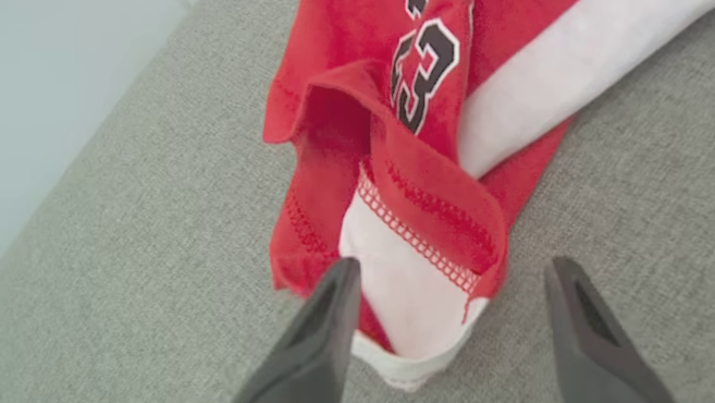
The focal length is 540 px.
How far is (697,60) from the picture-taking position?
5.22 inches

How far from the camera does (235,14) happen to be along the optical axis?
0.272 metres

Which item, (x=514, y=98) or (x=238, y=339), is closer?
(x=514, y=98)

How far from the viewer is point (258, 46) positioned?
0.799 feet

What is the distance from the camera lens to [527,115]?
0.443 ft

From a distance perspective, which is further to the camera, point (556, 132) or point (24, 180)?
point (24, 180)

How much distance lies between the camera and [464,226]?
0.123 m

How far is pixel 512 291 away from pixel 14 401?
0.211m

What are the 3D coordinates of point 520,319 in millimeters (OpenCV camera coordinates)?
(41, 30, 130)

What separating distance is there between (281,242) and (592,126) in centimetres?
9.5

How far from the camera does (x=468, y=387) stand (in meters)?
0.131

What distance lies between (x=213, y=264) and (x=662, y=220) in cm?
14.7

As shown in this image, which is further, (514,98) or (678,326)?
(514,98)

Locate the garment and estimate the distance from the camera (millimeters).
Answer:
[405, 3], 134 millimeters

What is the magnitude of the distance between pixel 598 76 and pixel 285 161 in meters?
0.113

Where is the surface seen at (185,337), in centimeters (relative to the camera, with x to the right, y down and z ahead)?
(-5.7, 4.6, 19.0)

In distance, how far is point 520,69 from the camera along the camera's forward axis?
0.443 ft

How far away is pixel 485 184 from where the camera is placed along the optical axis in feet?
0.468
